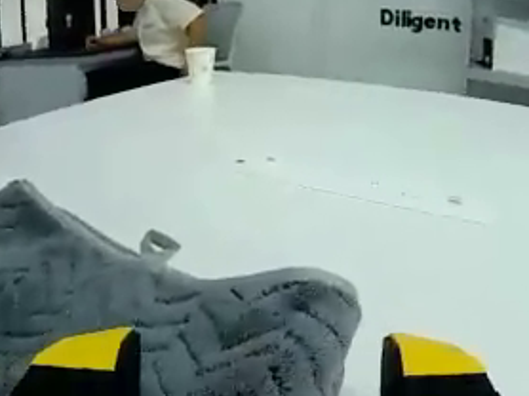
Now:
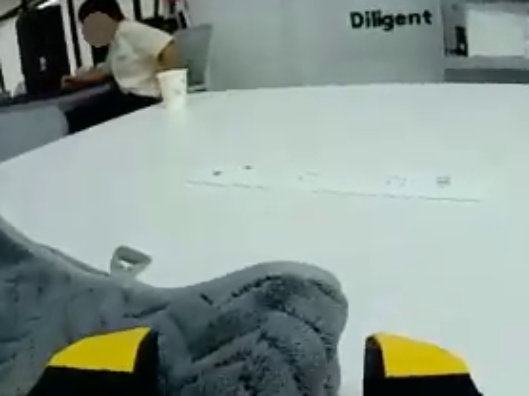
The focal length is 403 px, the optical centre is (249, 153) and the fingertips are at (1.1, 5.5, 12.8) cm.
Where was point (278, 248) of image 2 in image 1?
[301, 250]
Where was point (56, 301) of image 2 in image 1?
[90, 279]
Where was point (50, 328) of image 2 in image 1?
[86, 306]
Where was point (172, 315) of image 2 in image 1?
[203, 305]
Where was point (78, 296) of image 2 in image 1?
[112, 276]
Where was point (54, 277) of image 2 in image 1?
[84, 253]
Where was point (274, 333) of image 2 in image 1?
[299, 332]
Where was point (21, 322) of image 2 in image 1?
[56, 297]
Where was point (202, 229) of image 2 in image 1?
[226, 218]
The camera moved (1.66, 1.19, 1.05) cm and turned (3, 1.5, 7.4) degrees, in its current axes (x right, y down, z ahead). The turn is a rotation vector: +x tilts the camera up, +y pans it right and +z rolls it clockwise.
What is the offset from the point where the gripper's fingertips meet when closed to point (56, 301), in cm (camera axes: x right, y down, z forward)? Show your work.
In image 1: (90, 279)
Lens distortion: too large to triangulate
Depth ≈ 15.7 cm
Right of the camera ≈ -8.7 cm
Down from the camera ≈ 6.6 cm
From the fingertips = (right, down, depth) - fingertips = (-8.7, 6.6, 15.7) - (1.1, 5.5, 12.8) = (-9.8, 1.1, 2.9) cm
Between the fingers? no
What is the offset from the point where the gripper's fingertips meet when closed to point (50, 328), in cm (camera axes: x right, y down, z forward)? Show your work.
In image 1: (86, 306)
Lens distortion: too large to triangulate
Depth ≈ 13.7 cm
Right of the camera ≈ -8.0 cm
Down from the camera ≈ 7.0 cm
From the fingertips = (right, down, depth) - fingertips = (-8.0, 7.0, 13.7) - (1.1, 5.5, 12.8) = (-9.1, 1.5, 0.9) cm
Between the fingers? no
